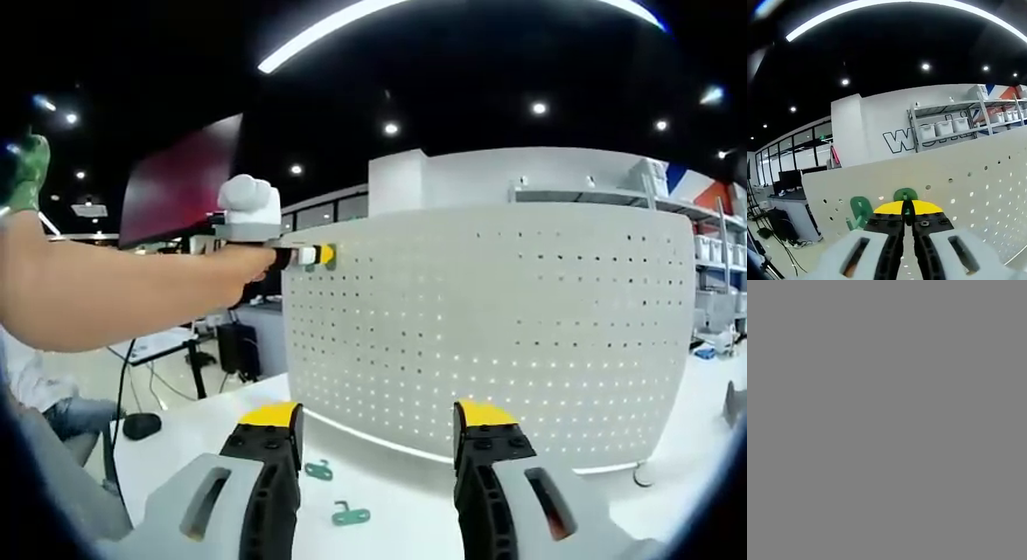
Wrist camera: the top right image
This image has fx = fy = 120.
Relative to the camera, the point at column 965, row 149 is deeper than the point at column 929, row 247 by 7.6 cm.
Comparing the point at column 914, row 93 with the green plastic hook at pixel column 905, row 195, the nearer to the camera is the green plastic hook at pixel column 905, row 195.
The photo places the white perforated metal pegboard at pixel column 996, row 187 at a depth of 10.6 cm.
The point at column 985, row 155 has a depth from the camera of 11.3 cm.
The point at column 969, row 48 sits 166.8 cm from the camera.
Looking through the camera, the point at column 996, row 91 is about 242.0 cm away.
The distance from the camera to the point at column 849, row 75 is 252.1 cm.
